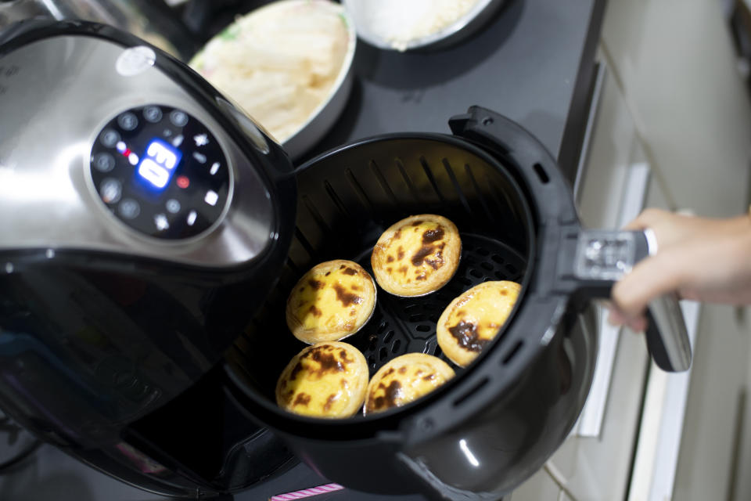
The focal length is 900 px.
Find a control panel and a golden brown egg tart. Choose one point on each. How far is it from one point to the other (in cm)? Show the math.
Control panel: at (160, 171), depth ~ 54.8 cm
Golden brown egg tart: at (324, 381), depth ~ 61.9 cm
Difference across the image ~ 16.9 cm
Depth difference = 61.9 - 54.8 = 7.1 cm
Straight-line distance = sqrt(difference across the image**2 + depth difference**2) = sqrt(16.9**2 + 7.1**2) = 18.3 cm
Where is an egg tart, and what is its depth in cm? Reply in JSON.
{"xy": [417, 255], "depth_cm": 66.0}
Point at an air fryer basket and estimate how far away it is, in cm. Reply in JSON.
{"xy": [363, 219], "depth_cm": 70.8}
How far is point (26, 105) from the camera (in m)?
0.54
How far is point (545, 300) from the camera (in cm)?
51.9
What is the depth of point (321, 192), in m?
0.68
